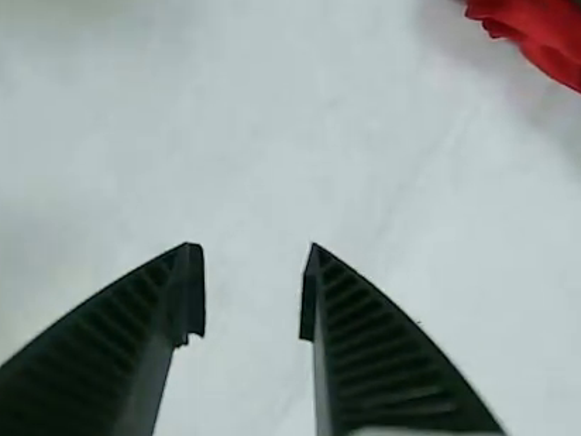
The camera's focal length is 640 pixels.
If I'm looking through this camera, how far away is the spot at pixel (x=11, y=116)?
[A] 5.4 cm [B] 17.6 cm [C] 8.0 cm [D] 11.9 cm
[B] 17.6 cm
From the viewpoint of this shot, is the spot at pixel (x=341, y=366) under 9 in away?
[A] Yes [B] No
[A] Yes
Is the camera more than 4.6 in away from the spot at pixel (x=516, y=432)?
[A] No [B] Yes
[B] Yes
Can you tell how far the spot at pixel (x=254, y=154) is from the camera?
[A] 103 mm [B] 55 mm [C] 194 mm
[C] 194 mm
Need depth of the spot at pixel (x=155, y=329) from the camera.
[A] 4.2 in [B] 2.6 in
[A] 4.2 in
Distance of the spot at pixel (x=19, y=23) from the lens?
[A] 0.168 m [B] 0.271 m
[A] 0.168 m
